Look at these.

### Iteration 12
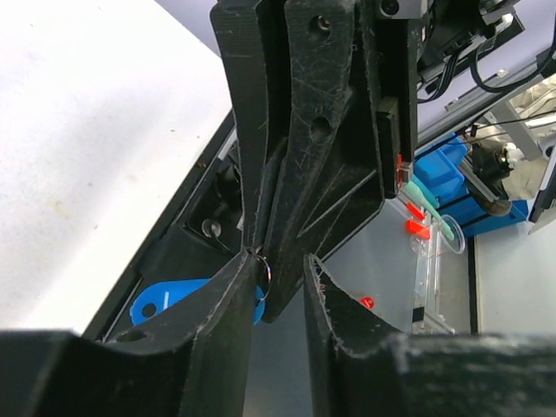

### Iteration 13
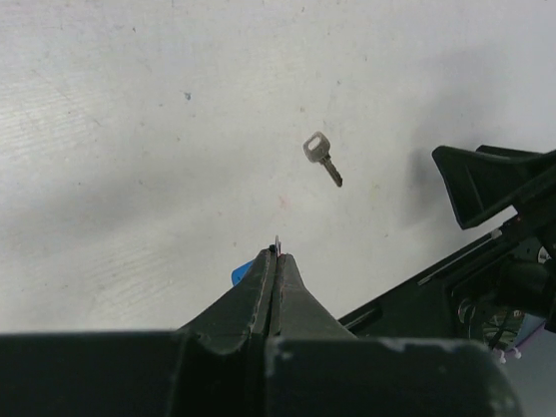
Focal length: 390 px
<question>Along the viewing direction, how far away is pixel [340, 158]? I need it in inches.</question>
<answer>13.6 in</answer>
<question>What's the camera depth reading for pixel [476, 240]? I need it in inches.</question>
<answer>17.7 in</answer>
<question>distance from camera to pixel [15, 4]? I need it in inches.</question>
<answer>9.0 in</answer>
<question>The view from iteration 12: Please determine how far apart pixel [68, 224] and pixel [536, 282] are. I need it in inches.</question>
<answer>98.9 in</answer>
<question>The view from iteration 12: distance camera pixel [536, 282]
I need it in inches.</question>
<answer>87.2 in</answer>
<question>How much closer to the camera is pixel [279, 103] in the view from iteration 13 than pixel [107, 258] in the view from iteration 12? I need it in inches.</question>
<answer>6.4 in</answer>
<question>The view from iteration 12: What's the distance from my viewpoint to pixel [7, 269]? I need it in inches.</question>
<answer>16.2 in</answer>
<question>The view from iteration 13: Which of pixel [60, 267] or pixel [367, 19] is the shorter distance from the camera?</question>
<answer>pixel [60, 267]</answer>
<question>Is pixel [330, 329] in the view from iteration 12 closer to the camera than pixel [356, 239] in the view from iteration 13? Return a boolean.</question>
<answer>true</answer>
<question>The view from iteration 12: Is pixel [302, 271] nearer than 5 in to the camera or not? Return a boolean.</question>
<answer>false</answer>
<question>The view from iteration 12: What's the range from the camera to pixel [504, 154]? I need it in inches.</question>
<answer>51.6 in</answer>
